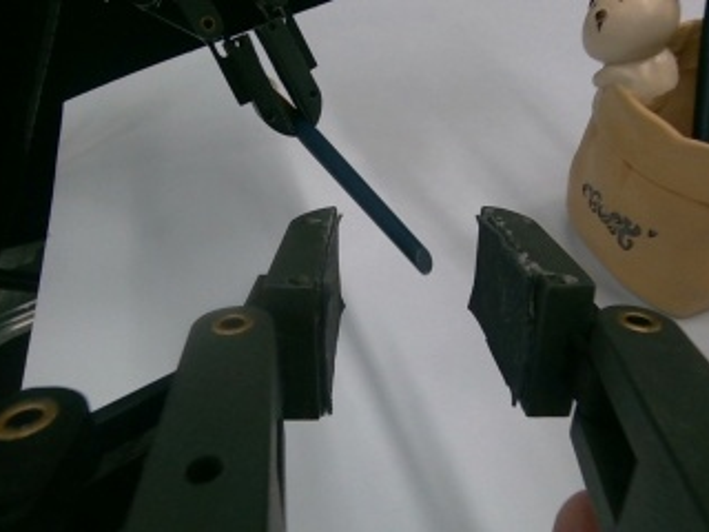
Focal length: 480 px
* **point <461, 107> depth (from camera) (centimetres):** 29.7
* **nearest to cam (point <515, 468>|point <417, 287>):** point <515, 468>
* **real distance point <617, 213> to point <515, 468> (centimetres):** 9.5
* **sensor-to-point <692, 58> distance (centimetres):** 16.7
